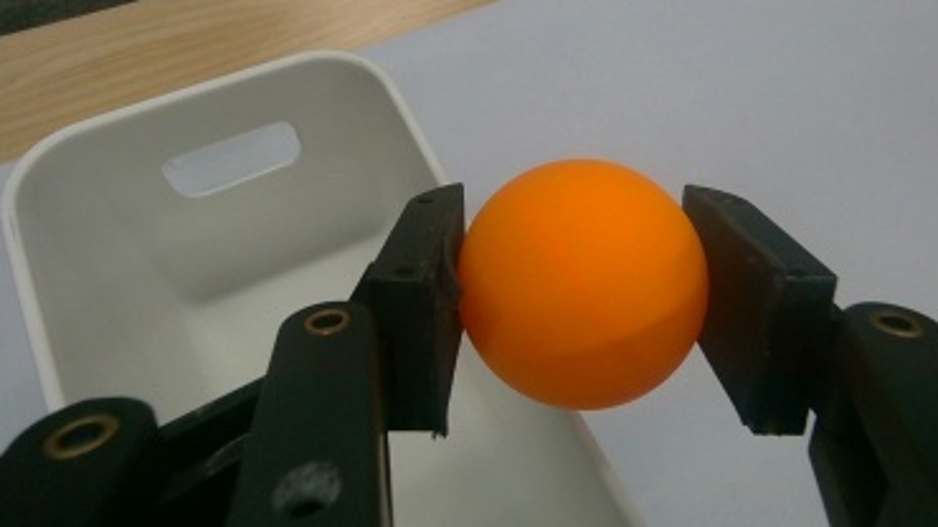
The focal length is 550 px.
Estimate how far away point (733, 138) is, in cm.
29.1
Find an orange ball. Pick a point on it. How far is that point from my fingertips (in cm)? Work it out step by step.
Where the fingertips would meet: at (566, 233), depth ≈ 11.2 cm
Orange ball: at (581, 267), depth ≈ 8.4 cm
Forward = object depth - fingertip depth = 8.4 - 11.2 = -2.8 cm
Right of the fingertips ≈ 0.0 cm
Down from the fingertips ≈ 0.5 cm
Distance = sqrt(forward^2 + right^2 + down^2) = sqrt((-2.8)^2 + 0.0^2 + 0.5^2) = 2.8 cm
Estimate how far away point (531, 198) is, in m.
0.09
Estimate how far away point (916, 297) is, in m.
0.26
